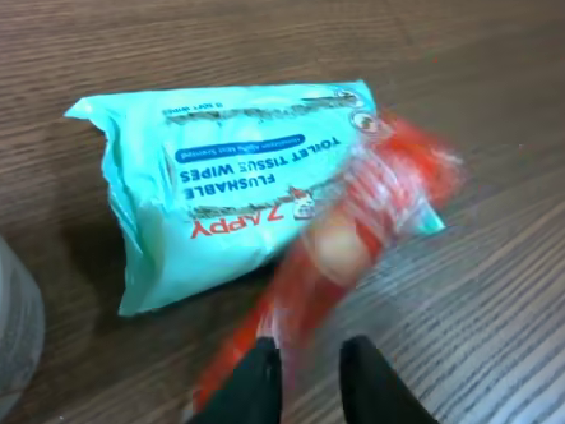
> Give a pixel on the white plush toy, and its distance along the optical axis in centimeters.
No white plush toy in view.
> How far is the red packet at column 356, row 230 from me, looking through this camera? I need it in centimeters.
13.8 cm.
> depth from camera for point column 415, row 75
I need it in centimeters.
24.5 cm.
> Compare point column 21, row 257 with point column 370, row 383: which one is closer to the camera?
Point column 370, row 383.
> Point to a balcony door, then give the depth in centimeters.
Balcony door not visible.
